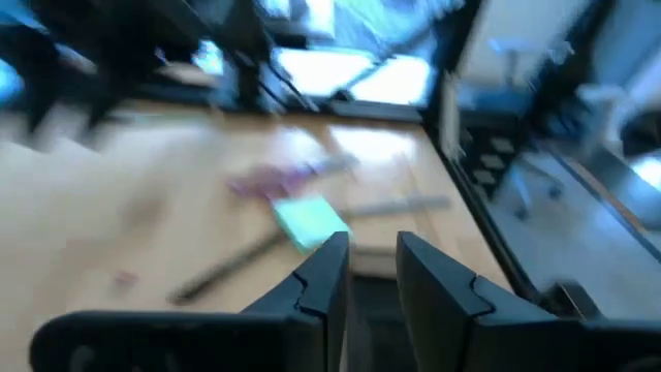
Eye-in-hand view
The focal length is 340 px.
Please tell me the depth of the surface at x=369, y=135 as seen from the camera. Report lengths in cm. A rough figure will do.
63
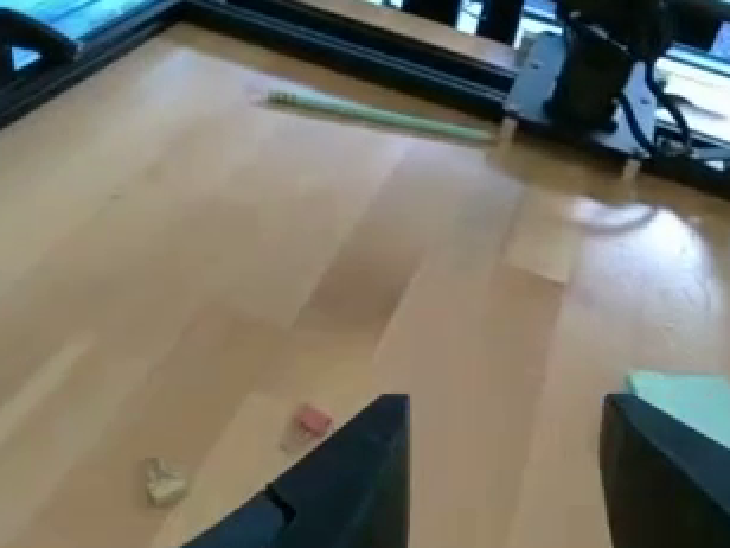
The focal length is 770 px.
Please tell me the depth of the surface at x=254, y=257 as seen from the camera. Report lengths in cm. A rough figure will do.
46
